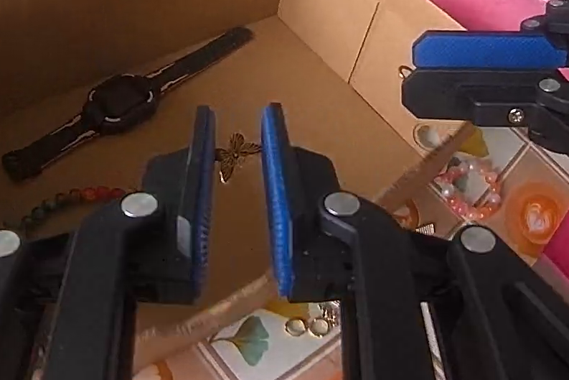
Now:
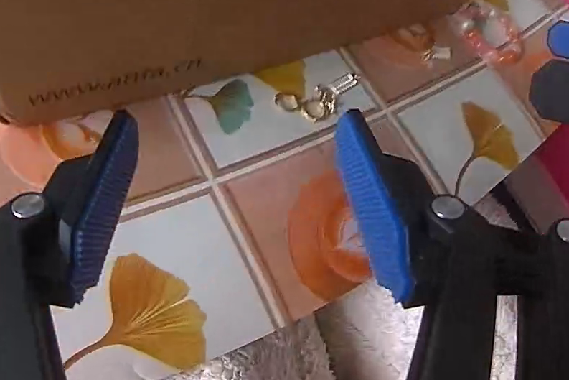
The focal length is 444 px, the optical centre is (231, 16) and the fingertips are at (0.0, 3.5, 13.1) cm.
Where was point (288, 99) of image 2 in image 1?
[297, 323]
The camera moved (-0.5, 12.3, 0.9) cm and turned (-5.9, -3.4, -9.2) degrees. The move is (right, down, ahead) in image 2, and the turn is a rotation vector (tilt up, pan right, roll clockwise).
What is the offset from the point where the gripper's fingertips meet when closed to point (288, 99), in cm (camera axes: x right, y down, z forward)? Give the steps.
Same point in image 1: (297, 323)
Lens distortion: too large to triangulate
Estimated depth: about 22.7 cm
Right of the camera = (x - centre x) * depth / focal length = (288 - 231) * 22.7 / 444 = 2.9 cm
Down from the camera = (y - centre y) * depth / focal length = (99 - 16) * 22.7 / 444 = 4.2 cm
Offset = (right, down, depth) - fingertips = (2.9, 4.2, 22.7) - (0.0, 3.5, 13.1) = (2.9, 0.7, 9.6) cm
Between the fingers? no
